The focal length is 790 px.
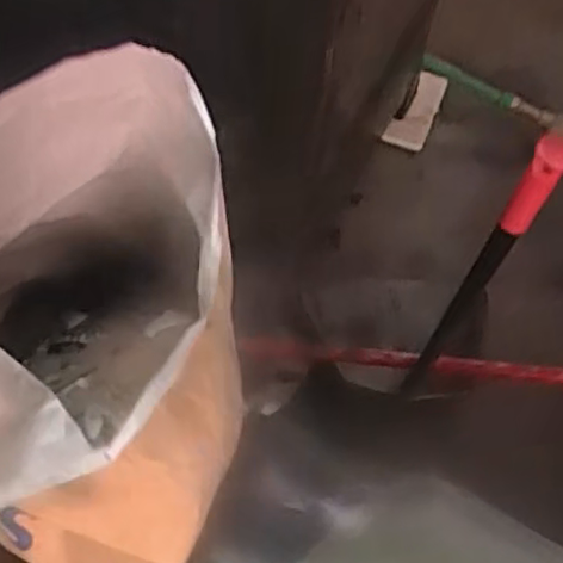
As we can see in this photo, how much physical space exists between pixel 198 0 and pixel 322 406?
30.48 inches

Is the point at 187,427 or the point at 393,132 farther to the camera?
the point at 393,132

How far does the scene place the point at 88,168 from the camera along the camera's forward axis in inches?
31.05

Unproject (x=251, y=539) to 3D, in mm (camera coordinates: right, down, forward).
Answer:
(-35, 287, 893)

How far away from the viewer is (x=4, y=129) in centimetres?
66.1

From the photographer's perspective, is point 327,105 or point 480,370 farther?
point 480,370

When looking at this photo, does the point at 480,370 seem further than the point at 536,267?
No

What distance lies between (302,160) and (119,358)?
0.321m

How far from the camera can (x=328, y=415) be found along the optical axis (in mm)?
1355

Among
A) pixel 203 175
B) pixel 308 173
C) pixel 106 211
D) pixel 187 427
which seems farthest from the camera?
pixel 308 173

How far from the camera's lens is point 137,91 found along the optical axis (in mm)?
738

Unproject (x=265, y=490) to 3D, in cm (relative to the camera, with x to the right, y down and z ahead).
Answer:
(-2.1, 24.5, 94.1)

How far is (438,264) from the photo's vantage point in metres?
1.573

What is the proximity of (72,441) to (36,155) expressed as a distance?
279mm

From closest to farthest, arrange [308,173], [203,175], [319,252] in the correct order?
[203,175] → [308,173] → [319,252]

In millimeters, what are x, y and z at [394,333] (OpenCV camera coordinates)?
(189, 87, 1382)

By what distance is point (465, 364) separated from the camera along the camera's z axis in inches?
45.54

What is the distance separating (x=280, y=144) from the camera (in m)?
0.915

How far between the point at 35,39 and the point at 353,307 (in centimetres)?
67.7

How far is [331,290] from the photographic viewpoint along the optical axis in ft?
4.414

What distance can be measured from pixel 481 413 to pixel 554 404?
11.1cm

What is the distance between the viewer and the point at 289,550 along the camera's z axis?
872mm

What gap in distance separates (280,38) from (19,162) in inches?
11.62
